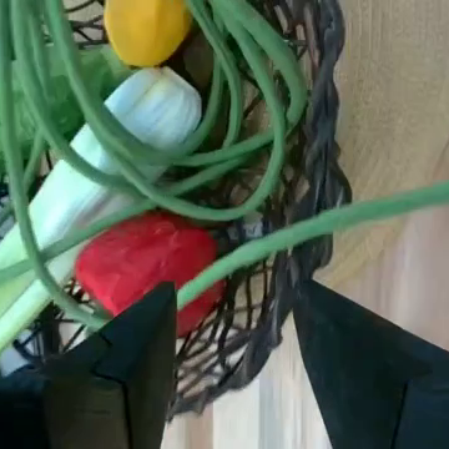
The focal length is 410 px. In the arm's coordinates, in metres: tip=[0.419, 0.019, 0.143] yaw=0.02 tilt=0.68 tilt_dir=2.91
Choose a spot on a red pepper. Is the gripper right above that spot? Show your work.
Red pepper: pixel (152, 250)
Going straight down, the gripper lands at: (380, 222)
Gap right in the picture ~ -0.096 m
Gap up in the picture ~ -0.014 m
Picture right, in the arm's axes = (cos(yaw), sin(yaw)) = (cos(0.02), sin(0.02)) = (1.000, 0.020)
Picture up, in the arm's axes = (-sin(yaw), cos(yaw)) = (-0.020, 1.000)
Move = gap right * picture right + gap up * picture up = -0.096 * (1.000, 0.020) + (-0.014) * (-0.020, 1.000) = (-0.096, -0.016) m
Goal = tip + move = (0.419, 0.019) + (-0.096, -0.016) = (0.323, 0.003) m
Distance to move = sqrt((-0.096)**2 + (-0.016)**2) = 0.097 m
Lined up (within 0.02 m)? 0.097 >= 0.02, so no
